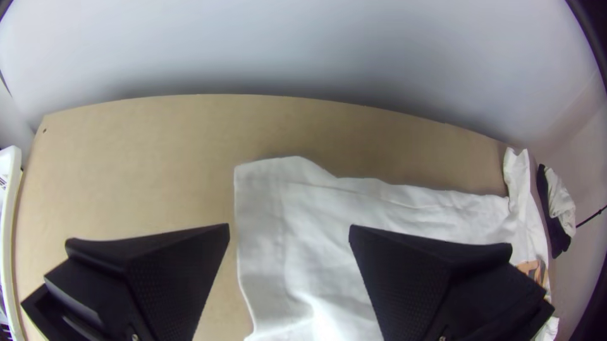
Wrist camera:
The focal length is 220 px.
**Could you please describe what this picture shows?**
A gripper's two dark jaws are held over a brown surface with a piece of white fabric lying on it, in front of a pale wall.

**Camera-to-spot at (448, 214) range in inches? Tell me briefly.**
Somewhere near 6.6 inches.

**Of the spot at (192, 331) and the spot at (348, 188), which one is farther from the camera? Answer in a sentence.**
The spot at (348, 188) is farther.

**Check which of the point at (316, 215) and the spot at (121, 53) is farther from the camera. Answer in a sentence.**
My answer is the spot at (121, 53).

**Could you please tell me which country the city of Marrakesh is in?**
Morocco

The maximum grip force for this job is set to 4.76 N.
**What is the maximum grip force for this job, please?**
4.76 N

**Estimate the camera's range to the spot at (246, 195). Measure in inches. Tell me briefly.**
5.9 inches or so.

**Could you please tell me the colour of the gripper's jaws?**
Black

